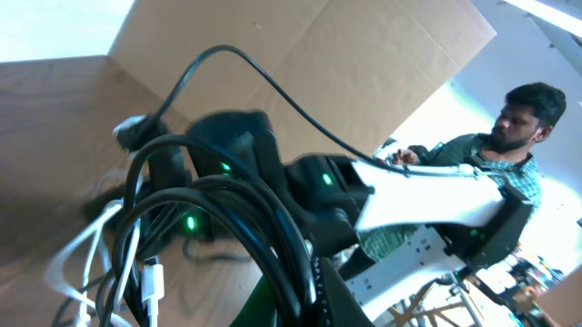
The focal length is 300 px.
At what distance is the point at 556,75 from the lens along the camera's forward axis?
2.446m

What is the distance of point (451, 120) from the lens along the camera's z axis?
8.699 feet

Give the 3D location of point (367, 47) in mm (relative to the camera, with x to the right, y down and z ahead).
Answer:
(204, -322, 809)

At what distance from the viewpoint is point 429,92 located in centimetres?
82.4

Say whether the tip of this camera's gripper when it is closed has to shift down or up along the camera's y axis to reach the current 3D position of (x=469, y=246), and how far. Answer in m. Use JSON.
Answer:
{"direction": "down", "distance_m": 0.068}

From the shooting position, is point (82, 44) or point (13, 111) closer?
point (13, 111)

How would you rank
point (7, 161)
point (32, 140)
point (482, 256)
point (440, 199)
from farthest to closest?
point (32, 140) > point (7, 161) > point (482, 256) > point (440, 199)

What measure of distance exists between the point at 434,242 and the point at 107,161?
2.008 feet

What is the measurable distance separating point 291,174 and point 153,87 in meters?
0.815

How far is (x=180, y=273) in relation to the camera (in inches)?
20.63

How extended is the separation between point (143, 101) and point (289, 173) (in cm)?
75.5

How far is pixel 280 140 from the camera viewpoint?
95.8cm

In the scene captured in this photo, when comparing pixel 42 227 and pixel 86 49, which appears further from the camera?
pixel 86 49

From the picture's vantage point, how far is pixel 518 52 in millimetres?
2428

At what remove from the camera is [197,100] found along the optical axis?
92.5 cm

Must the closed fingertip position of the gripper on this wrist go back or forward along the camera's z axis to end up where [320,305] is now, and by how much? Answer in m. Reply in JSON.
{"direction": "back", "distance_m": 0.031}

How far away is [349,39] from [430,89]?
266 mm

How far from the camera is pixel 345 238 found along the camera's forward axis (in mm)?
259

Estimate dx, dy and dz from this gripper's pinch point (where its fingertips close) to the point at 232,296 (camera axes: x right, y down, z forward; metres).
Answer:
(-0.118, 0.222, 0.471)

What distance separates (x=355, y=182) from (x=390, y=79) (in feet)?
2.126

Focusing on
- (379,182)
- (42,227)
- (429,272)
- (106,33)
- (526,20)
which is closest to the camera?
(379,182)

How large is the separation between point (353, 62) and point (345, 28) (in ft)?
0.300

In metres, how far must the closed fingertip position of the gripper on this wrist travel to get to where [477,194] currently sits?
0.303

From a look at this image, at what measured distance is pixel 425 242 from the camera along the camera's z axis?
15.80 inches

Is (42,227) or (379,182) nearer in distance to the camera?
(379,182)

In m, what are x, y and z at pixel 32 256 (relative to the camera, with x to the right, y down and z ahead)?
(-0.348, 0.123, 0.388)

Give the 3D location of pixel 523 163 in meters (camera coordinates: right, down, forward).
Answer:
(0.779, -0.001, 0.991)
